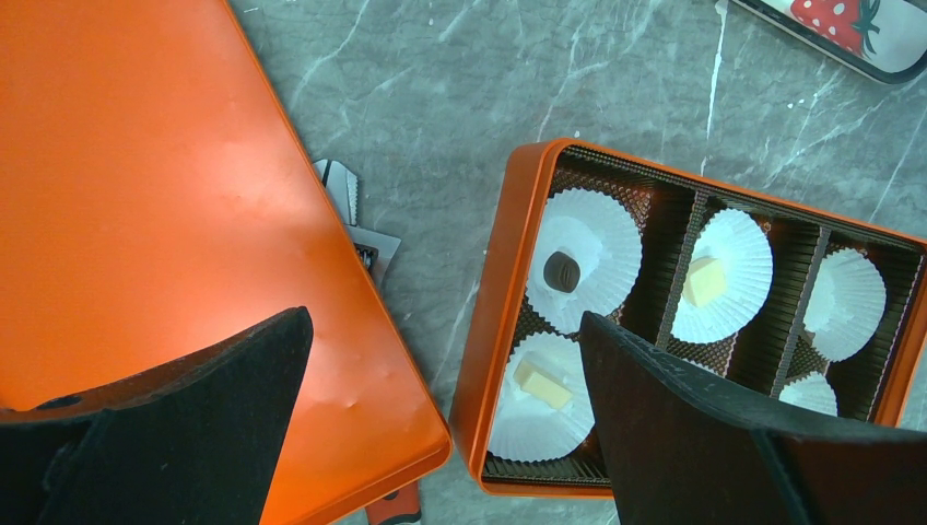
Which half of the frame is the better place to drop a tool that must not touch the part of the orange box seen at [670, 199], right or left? Left.
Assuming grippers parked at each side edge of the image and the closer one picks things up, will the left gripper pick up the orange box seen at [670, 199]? No.
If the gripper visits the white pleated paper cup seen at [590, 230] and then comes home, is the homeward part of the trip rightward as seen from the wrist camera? No.
